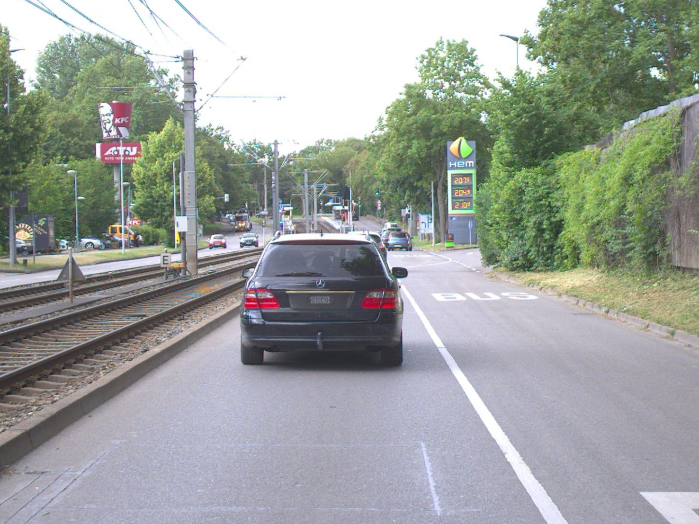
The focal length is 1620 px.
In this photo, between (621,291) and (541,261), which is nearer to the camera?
(621,291)

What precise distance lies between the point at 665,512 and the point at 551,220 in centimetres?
3912

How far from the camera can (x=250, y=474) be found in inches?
399

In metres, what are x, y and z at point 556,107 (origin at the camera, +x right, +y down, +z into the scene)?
(6.48, -4.80, 50.71)

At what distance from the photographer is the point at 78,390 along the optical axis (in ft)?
48.0

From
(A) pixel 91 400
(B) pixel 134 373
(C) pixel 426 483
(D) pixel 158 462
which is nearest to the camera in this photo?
(C) pixel 426 483

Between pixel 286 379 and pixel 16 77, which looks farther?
pixel 16 77

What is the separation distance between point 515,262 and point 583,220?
7497 millimetres

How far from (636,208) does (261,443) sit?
2415 cm

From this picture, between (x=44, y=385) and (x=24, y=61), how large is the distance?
2487 inches

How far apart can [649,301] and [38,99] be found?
5363 centimetres

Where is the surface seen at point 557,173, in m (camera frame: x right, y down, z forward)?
(6.26, -2.63, 48.79)

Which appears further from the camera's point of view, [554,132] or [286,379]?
[554,132]

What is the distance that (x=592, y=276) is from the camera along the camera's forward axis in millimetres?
39961

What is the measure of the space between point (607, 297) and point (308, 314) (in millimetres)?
16256

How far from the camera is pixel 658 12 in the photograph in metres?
47.7

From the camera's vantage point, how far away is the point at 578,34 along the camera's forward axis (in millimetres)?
51165

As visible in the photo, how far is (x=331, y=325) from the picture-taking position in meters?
16.5

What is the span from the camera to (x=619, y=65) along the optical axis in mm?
50662

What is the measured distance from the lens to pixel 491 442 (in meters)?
11.6

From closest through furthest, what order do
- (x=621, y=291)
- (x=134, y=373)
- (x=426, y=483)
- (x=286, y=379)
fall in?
1. (x=426, y=483)
2. (x=134, y=373)
3. (x=286, y=379)
4. (x=621, y=291)

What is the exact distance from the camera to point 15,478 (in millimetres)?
9789

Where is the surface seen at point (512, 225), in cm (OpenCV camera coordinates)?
(524, -117, 5216)
